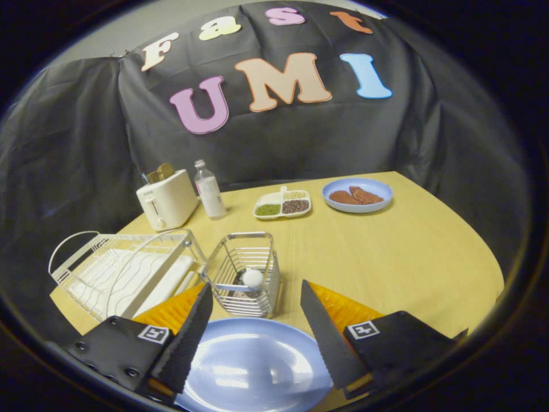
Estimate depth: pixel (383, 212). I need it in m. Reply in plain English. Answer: The depth of pixel (383, 212) is 0.40 m.
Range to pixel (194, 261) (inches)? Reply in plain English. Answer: The camera is separated from pixel (194, 261) by 13 in.
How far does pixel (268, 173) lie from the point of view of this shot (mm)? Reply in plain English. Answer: The distance between the lens and pixel (268, 173) is 790 mm.
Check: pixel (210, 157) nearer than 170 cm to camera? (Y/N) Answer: Y
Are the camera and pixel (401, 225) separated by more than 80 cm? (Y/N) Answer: N
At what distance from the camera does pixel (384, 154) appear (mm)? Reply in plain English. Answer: Along the camera's viewing axis, pixel (384, 154) is 644 mm out.
